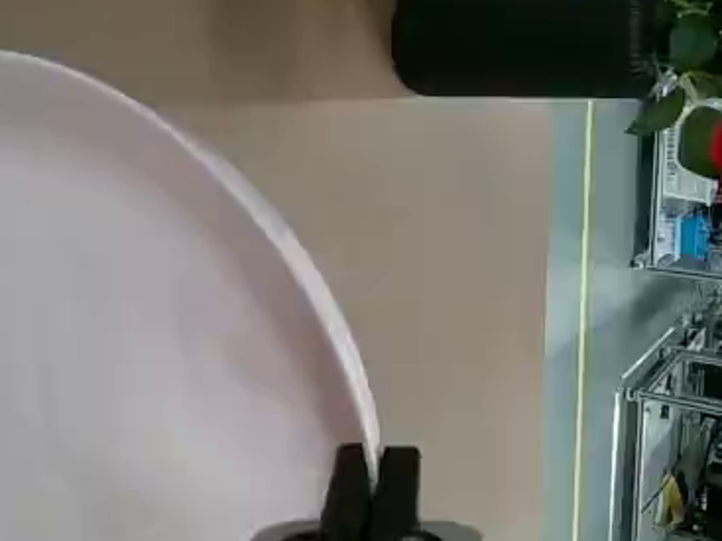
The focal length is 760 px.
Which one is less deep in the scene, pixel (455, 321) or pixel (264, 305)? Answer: Pixel (264, 305)
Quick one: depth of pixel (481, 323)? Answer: About 74.8 cm
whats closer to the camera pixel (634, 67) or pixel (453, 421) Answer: Pixel (634, 67)
